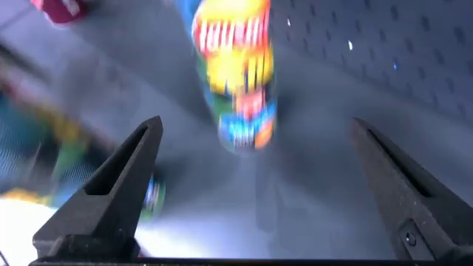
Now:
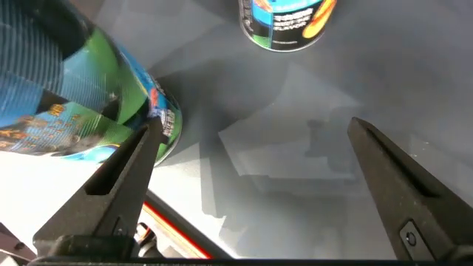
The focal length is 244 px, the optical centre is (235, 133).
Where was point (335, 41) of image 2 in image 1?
[273, 139]
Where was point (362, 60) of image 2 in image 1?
[290, 153]
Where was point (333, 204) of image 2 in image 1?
[263, 255]
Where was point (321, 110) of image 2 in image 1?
[261, 187]
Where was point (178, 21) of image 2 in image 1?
[172, 121]
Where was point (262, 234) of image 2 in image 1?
out of view
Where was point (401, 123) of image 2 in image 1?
[314, 198]
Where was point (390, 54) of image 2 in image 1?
[309, 148]
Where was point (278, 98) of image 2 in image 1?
[233, 177]
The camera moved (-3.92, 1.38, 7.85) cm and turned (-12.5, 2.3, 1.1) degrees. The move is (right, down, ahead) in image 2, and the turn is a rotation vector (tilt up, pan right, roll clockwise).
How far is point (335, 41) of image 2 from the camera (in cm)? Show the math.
In image 1: (273, 139)
Lens distortion: small
Corrected for the turn = (273, 139) rotated by (12.5, -2.3, -1.1) degrees = (263, 85)
Shift in x = 263 - 335 = -72 px
Pixels from centre = 263 - 235 = 28 px
Depth = (focal length * move right - pixels from centre * move ahead) / shift = (244 * (-3.92) - 28 * 7.85) / (-72) = (-956.48 - 219.8) / (-72) = -1176.28 / (-72) = 16.3 cm
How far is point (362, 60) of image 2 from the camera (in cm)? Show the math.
In image 1: (290, 153)
Lens distortion: small
Corrected for the turn = (290, 153) rotated by (12.5, -2.3, -1.1) degrees = (280, 99)
Shift in x = 280 - 362 = -82 px
Pixels from centre = 280 - 235 = 45 px
Depth = (focal length * move right - pixels from centre * move ahead) / shift = (244 * (-3.92) - 45 * 7.85) / (-82) = (-956.48 - 353.25) / (-82) = -1309.73 / (-82) = 16.0 cm
